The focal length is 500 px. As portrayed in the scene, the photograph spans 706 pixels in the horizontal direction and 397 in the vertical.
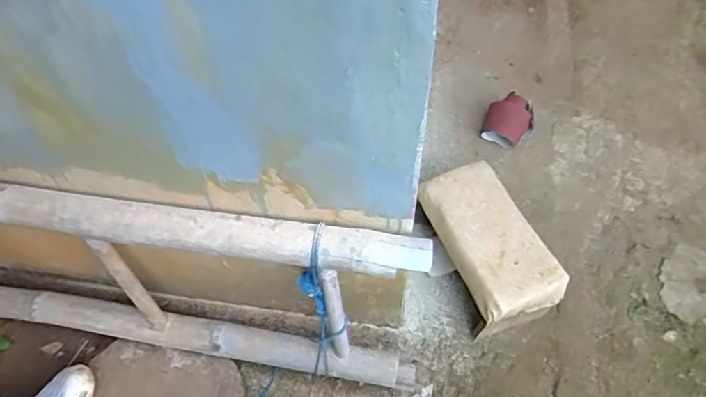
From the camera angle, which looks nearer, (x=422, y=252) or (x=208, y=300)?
(x=422, y=252)

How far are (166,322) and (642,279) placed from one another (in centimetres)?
106.1

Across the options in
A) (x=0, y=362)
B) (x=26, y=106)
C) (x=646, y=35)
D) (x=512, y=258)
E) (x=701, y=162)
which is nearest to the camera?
(x=26, y=106)

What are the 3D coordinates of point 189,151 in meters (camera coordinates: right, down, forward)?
(-0.218, -0.063, 0.672)

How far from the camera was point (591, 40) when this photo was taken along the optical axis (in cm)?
159.2

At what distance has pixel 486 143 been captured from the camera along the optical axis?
4.449ft

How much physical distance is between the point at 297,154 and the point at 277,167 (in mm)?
47

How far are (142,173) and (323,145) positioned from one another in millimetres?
310

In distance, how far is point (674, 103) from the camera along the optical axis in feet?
4.665

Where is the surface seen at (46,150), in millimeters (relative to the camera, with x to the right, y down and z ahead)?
(-447, -71, 736)

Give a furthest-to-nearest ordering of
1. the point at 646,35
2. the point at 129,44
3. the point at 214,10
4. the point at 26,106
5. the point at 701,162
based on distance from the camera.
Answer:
the point at 646,35
the point at 701,162
the point at 26,106
the point at 129,44
the point at 214,10

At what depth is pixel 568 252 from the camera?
46.76 inches

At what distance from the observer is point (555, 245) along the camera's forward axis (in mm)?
1198

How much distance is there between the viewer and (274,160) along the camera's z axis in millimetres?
665

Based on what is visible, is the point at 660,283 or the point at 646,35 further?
the point at 646,35

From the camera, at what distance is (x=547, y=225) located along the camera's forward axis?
1228mm

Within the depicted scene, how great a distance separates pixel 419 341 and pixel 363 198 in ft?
1.792

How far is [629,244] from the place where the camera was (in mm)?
1195

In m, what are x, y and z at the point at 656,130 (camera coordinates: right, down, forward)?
(0.819, -0.183, 1.363)

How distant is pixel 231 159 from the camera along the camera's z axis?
677mm

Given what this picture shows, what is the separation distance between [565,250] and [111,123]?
3.280ft

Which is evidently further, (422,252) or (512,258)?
(512,258)

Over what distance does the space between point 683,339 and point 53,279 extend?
145.4cm
